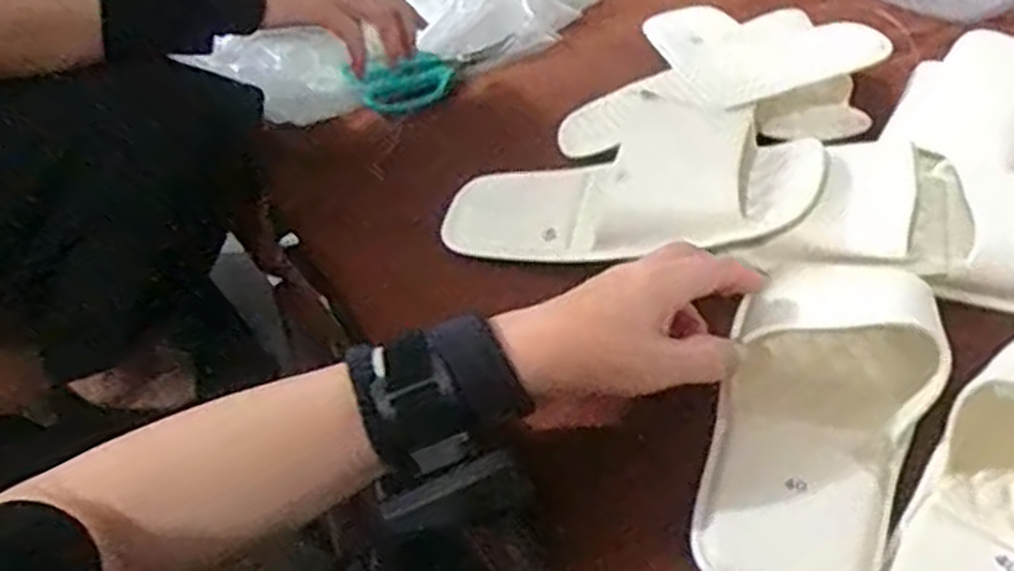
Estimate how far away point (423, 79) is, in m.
0.762
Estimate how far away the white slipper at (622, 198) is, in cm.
56.8
